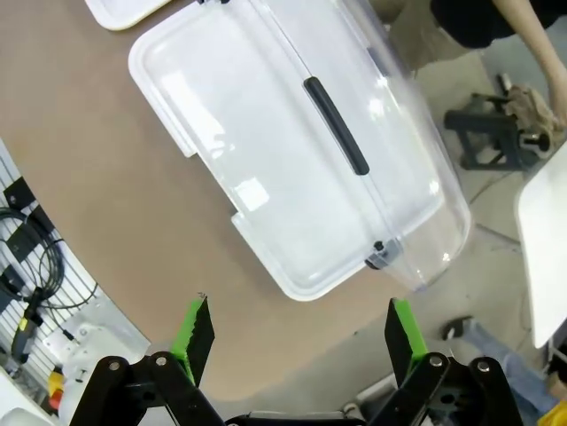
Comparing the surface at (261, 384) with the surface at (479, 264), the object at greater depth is the surface at (479, 264).
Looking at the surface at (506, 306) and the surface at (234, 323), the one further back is the surface at (506, 306).
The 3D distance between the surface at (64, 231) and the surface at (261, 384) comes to 43.7 cm.
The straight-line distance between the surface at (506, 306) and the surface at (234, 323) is 206.3 cm.
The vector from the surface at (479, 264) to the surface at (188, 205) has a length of 175.8 cm.
